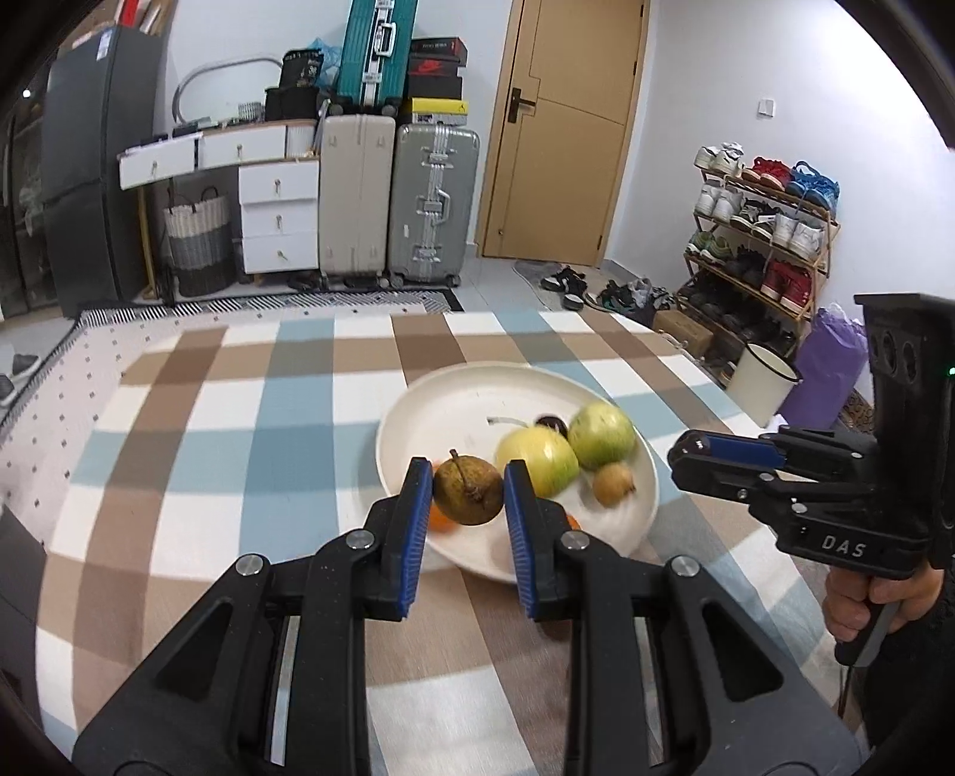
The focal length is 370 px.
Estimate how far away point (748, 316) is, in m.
1.241
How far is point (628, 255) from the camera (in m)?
2.187
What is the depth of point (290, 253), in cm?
139.6
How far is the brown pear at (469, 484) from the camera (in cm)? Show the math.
Actual span ≈ 2.5 cm
Edge pixels: (457, 523), (479, 457)
Span in the image = √((479 - 457)² + (523 - 457)²) = 70 px
Distance from the camera = focal length × actual span / span in the image = 370 × 2.5 / 70 = 13.2 cm
